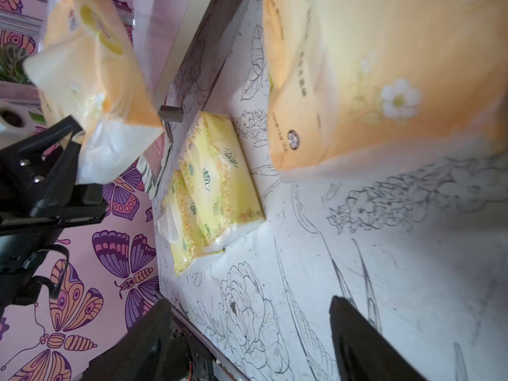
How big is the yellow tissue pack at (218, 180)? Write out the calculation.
Physical size ≈ 13.4 cm
Edges: (198, 112), (235, 238)
Apparent size = sqrt((235 - 198)^2 + (238 - 112)^2) = 131 px
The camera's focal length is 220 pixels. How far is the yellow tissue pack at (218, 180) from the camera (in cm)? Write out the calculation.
Depth = focal length * physical size / apparent size = 220 * 13.4 / 131 = 22.5 cm
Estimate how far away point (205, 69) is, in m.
0.308
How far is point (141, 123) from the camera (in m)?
0.158
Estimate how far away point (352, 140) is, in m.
0.093
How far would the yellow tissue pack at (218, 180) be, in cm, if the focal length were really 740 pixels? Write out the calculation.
Depth = focal length * physical size / apparent size = 740 * 13.4 / 131 = 75.7 cm
